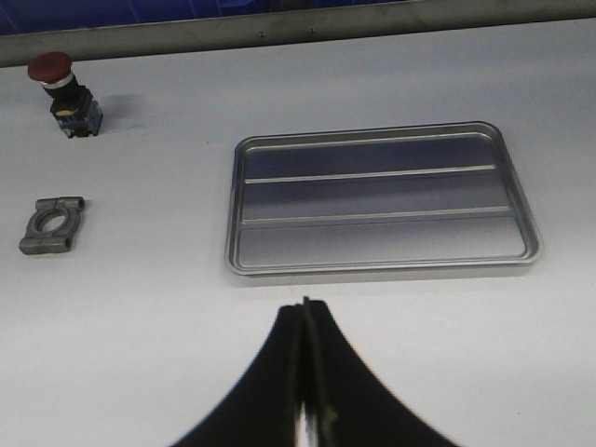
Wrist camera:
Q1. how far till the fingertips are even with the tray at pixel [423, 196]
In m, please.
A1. Estimated 0.254 m.

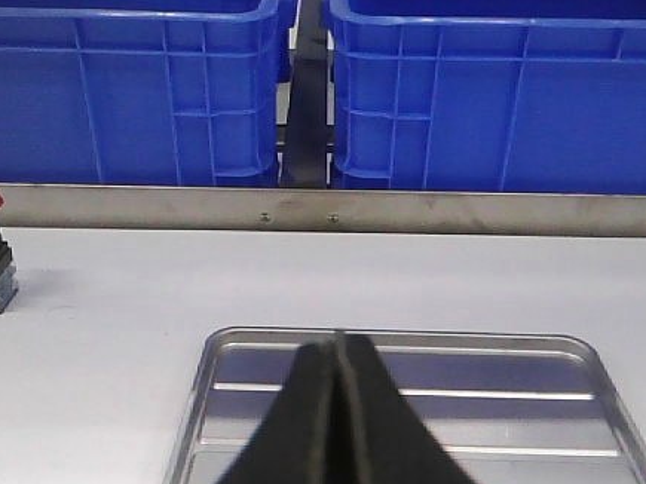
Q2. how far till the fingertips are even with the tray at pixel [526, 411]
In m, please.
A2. Estimated 0.229 m.

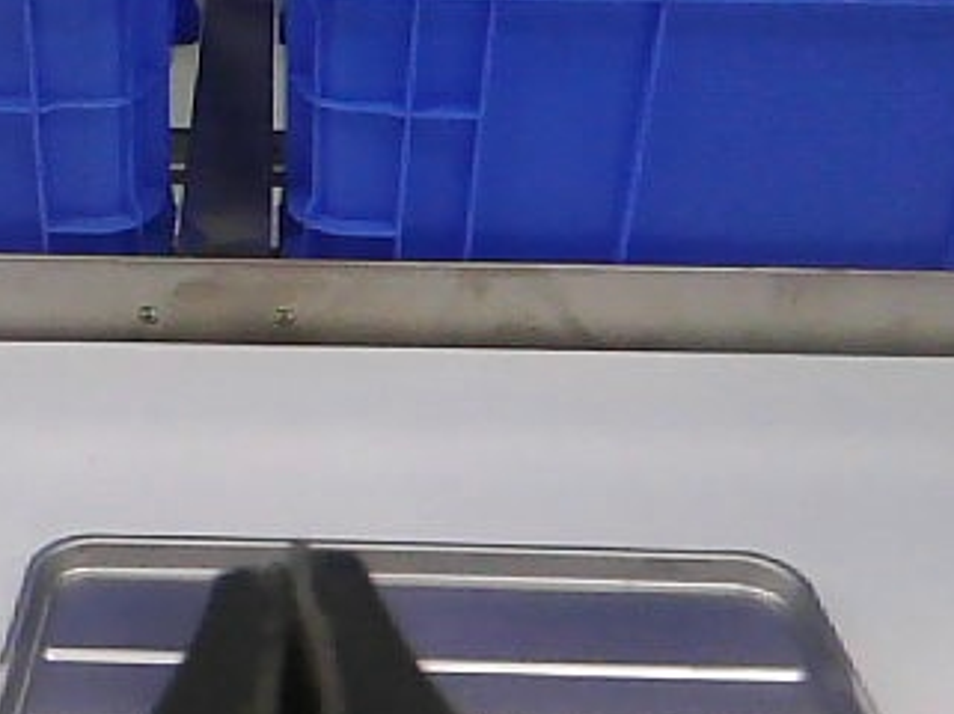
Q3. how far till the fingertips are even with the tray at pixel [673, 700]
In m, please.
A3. Estimated 0.230 m.

